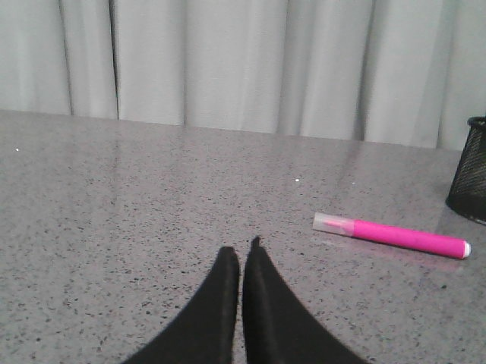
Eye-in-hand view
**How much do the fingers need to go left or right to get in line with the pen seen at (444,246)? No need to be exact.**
17 cm to the right to line up with the pen.

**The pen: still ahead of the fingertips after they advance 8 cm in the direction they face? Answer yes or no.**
Yes.

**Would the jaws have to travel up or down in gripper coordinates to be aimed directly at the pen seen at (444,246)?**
To aim directly at the pen seen at (444,246), the end effector must shift, in its own frame, down.

